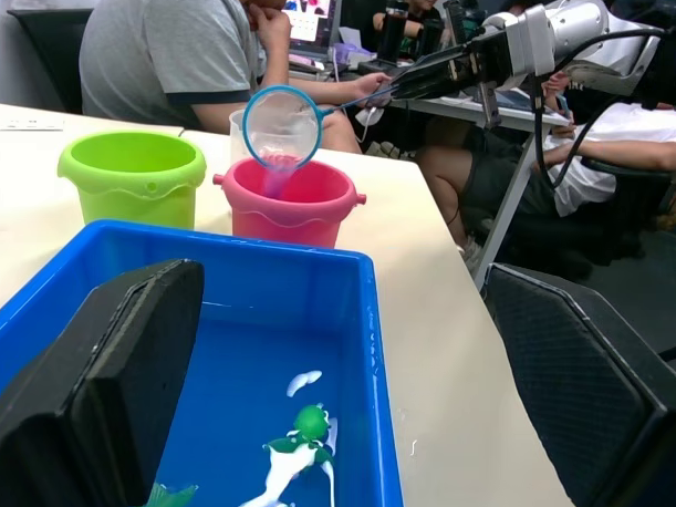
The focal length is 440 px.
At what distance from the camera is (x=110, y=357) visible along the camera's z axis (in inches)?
2.27

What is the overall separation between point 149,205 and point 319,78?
1.071 metres

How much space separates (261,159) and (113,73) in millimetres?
686

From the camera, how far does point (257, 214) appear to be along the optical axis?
1.176 feet

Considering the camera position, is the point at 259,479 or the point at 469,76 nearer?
the point at 259,479

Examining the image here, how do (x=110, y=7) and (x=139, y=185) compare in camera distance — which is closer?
(x=139, y=185)

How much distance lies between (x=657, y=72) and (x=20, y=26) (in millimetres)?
1078

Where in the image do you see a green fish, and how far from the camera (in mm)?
(305, 422), 262 mm

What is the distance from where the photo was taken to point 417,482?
25.8 centimetres

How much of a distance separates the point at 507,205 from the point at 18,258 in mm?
1339

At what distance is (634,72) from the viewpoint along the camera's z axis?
1.202 feet

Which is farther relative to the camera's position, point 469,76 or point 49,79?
point 49,79

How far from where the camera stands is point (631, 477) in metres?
0.060

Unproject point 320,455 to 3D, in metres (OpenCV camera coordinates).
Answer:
(-0.011, 0.115, 0.249)

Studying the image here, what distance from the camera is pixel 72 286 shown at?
0.267 m

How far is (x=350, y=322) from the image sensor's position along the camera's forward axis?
29.4cm

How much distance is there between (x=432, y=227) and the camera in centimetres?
57.4

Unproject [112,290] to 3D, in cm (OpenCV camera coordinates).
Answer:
(-3.8, 0.6, 7.2)
